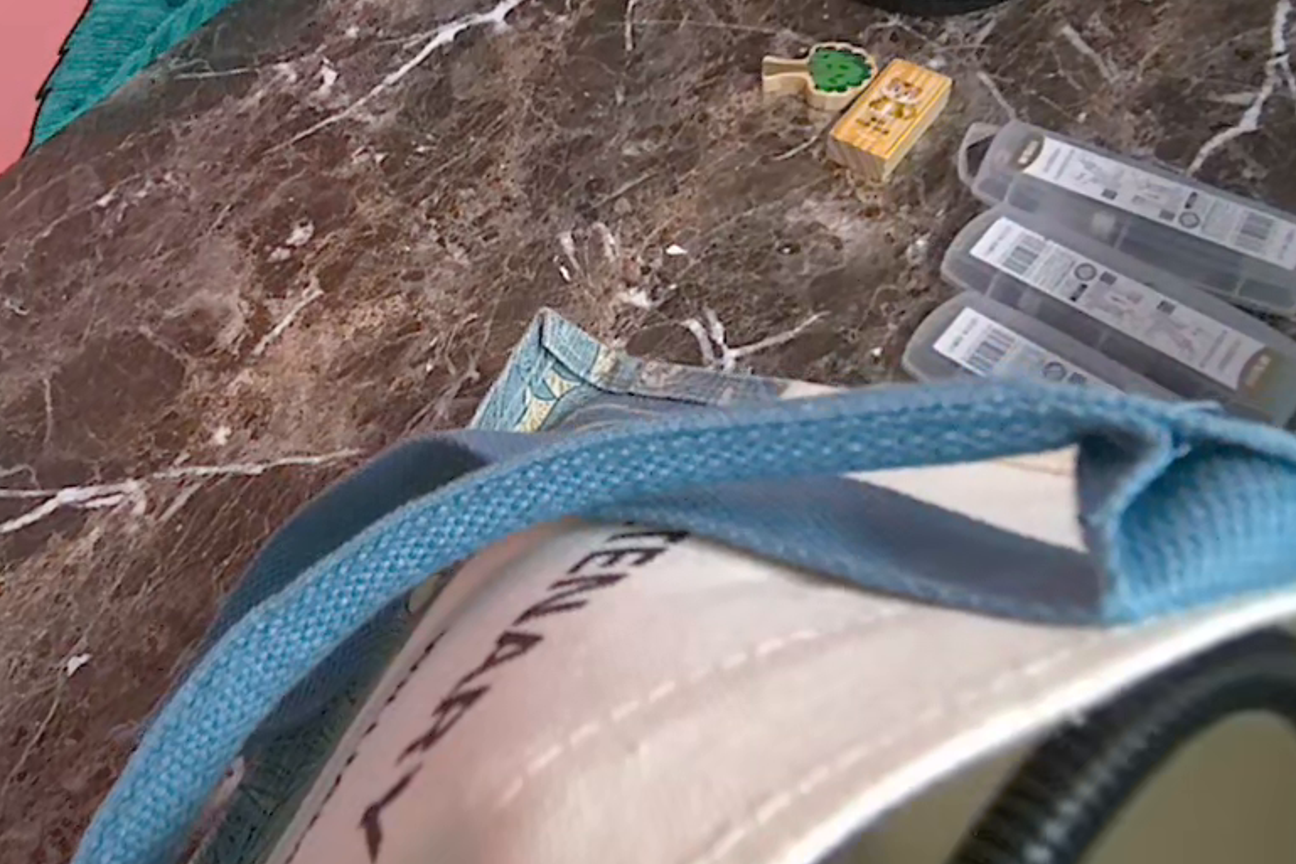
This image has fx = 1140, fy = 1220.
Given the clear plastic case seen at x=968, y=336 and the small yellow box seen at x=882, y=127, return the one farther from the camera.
The small yellow box
